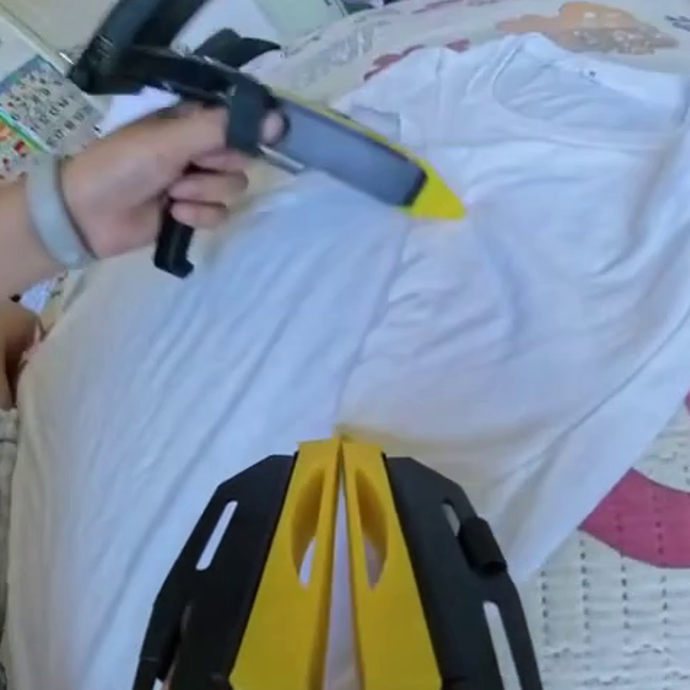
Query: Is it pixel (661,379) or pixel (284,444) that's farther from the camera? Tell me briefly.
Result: pixel (284,444)
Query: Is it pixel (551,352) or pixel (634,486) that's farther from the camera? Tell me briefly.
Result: pixel (551,352)
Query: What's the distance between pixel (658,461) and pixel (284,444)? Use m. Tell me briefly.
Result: roughly 0.155 metres
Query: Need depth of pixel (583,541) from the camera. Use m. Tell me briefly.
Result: Close to 0.108 metres.
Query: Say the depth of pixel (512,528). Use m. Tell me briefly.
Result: Roughly 0.119 metres.
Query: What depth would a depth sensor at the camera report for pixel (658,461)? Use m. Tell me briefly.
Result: I'd estimate 0.110 metres.
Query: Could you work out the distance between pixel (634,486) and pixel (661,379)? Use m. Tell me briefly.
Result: I'd say 0.042 metres.
